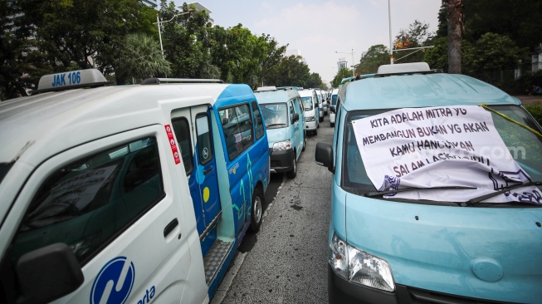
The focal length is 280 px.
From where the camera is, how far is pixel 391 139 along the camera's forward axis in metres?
2.55

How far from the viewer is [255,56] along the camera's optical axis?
97.0ft

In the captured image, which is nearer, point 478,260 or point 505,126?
point 478,260

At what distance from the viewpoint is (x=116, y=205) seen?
172 centimetres

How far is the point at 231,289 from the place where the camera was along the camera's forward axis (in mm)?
3129

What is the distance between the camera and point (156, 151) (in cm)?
202

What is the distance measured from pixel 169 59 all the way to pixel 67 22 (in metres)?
6.96

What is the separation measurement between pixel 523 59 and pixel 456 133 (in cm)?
3053

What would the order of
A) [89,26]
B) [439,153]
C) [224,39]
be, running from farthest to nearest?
[224,39] → [89,26] → [439,153]

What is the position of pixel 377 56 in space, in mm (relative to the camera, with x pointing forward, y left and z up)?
(59094, -22348, 20165)

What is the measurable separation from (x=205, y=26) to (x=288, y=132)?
18.7m

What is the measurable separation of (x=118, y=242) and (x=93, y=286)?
0.24m

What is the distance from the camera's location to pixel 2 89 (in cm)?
1537

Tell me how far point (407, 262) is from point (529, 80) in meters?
31.9

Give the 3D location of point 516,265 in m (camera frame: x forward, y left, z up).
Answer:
(1.67, -1.46, -0.67)

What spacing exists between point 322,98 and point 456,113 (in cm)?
2007

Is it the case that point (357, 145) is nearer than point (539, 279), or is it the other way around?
point (539, 279)

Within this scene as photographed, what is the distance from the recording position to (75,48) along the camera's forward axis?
1543 centimetres

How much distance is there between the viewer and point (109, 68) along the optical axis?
1856cm

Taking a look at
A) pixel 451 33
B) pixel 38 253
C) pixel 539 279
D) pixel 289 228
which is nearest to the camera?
pixel 38 253

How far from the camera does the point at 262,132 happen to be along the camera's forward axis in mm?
5223

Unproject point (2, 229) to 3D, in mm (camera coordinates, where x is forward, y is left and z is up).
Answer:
(1072, 1023, -296)

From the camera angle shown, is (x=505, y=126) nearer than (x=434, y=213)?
No
